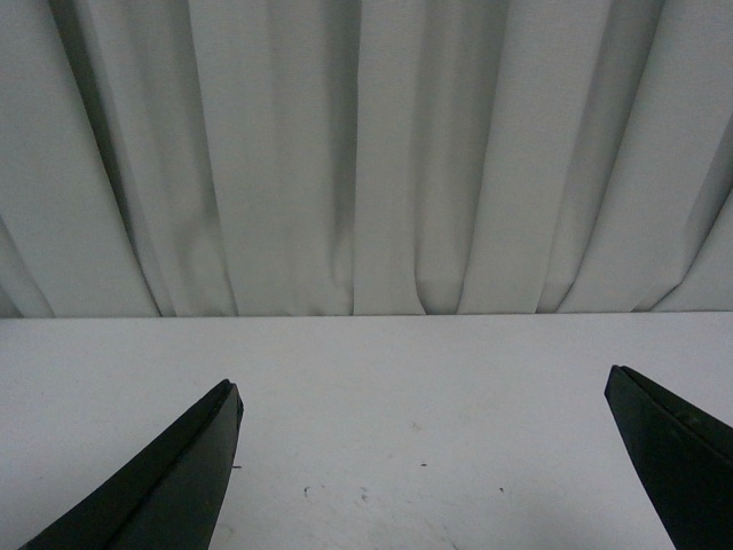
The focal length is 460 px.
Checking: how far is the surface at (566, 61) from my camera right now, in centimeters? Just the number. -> 37.3
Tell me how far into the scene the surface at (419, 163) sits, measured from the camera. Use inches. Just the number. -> 17.3
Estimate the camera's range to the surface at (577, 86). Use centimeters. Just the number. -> 38.4
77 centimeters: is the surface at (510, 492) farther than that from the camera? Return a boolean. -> False
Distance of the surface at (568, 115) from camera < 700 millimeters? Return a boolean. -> True
